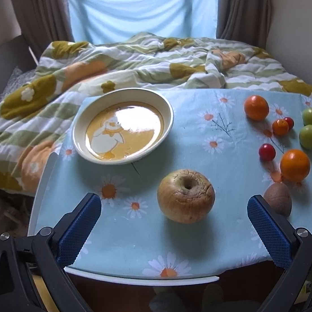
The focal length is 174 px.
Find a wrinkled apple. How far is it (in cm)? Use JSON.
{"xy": [185, 195], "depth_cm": 19.0}
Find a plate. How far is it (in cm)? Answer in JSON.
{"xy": [79, 139], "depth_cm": 29.5}
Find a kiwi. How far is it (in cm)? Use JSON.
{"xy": [278, 198], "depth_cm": 20.7}
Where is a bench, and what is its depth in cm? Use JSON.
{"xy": [131, 243], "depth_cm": 20.6}
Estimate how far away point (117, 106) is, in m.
0.369
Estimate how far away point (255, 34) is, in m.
1.218
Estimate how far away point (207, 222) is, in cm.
22.5
